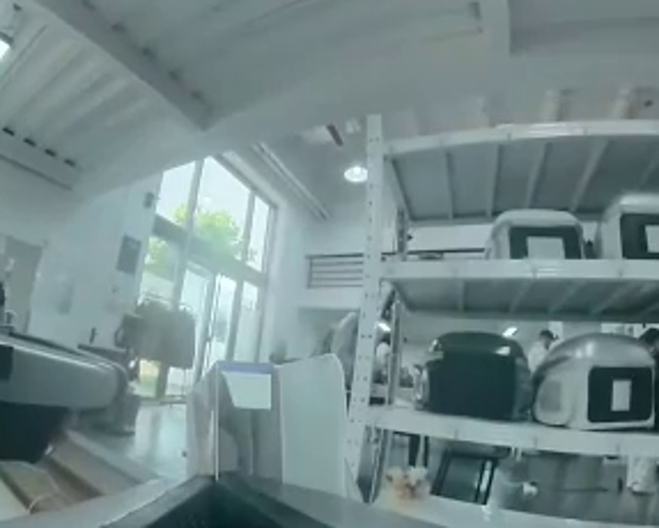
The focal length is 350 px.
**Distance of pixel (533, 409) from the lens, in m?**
About 0.99 m.

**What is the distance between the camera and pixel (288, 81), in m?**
About 2.16 m.

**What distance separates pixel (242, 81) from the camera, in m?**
About 2.15 m.

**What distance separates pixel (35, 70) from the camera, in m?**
About 1.73 m.

